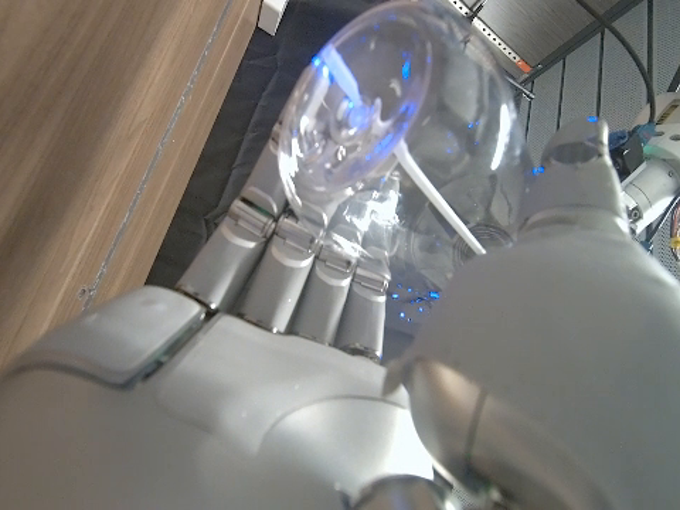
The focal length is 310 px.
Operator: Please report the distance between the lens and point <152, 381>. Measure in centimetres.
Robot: Looks like 5.9 centimetres.
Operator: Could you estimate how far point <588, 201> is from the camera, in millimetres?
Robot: Roughly 76 millimetres from the viewpoint.
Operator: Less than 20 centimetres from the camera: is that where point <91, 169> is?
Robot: no
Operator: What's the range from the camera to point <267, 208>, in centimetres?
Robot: It's about 10.9 centimetres away.
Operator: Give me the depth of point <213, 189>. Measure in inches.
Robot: 27.3 inches or so.
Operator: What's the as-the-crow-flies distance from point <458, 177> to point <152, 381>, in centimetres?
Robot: Approximately 10.1 centimetres.
